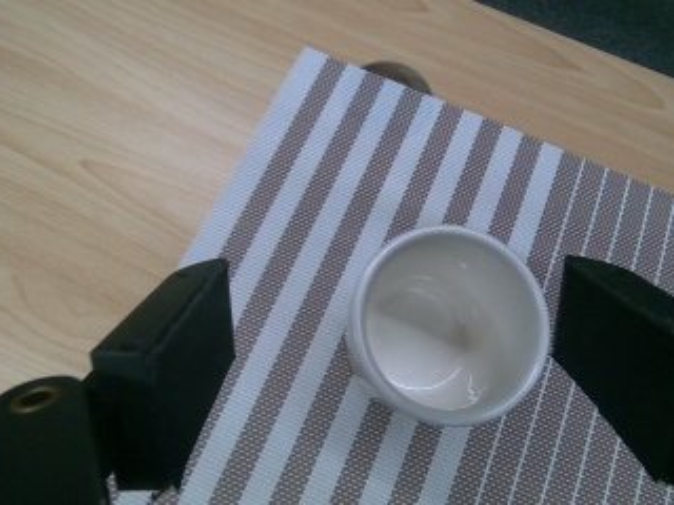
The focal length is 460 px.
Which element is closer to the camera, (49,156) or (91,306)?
(91,306)

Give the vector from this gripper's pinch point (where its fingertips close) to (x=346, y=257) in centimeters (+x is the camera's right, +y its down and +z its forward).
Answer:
(-0.9, -0.6, 10.7)

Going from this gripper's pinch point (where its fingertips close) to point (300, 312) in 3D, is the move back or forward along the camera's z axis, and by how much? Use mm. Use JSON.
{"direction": "forward", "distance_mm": 99}

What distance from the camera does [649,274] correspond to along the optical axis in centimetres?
21.9

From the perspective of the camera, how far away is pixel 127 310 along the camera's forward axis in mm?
210

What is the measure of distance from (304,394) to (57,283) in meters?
0.124

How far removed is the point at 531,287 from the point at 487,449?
90 millimetres

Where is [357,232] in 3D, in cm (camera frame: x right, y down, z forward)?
(1.0, -1.0, 22.2)

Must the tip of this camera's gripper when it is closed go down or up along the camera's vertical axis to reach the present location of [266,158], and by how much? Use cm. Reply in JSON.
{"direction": "up", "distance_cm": 5.6}

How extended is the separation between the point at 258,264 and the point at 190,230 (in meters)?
0.037

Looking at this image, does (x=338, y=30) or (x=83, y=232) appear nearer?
(x=83, y=232)

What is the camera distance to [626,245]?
0.732 feet

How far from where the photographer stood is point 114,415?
0.221 ft

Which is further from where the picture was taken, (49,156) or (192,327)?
(49,156)

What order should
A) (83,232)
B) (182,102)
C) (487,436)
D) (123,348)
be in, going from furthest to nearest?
(182,102) > (83,232) > (487,436) > (123,348)

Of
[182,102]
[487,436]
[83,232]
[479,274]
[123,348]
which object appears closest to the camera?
[123,348]

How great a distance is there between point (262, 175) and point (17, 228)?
0.117m

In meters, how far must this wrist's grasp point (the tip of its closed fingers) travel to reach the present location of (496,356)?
0.079

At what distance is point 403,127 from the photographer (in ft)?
0.784

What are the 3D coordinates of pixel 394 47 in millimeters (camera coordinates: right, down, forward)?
(33, -115, 254)

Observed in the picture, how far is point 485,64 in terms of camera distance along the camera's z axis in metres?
0.252

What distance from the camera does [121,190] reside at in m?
0.226

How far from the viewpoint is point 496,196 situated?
229 mm

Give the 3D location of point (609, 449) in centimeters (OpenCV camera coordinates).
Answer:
(12.1, 8.8, 19.7)

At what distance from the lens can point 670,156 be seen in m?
0.239

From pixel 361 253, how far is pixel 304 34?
130mm

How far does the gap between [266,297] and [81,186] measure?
107mm
